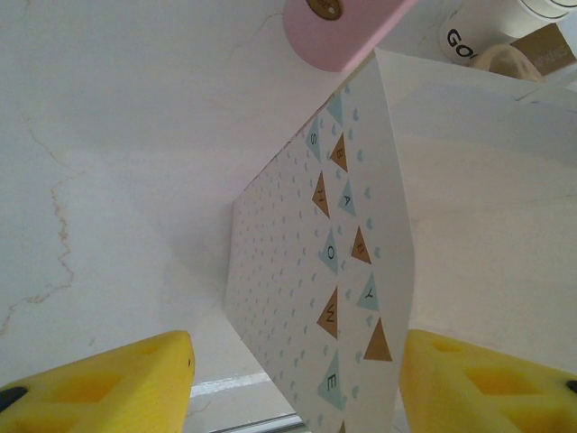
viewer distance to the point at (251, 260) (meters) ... 0.242
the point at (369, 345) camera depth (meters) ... 0.098
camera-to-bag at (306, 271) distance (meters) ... 0.144
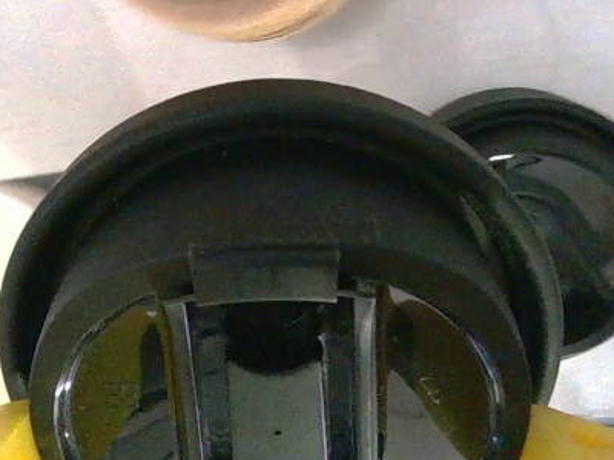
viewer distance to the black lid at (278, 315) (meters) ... 0.077
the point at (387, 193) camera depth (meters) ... 0.082
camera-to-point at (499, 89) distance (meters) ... 0.215
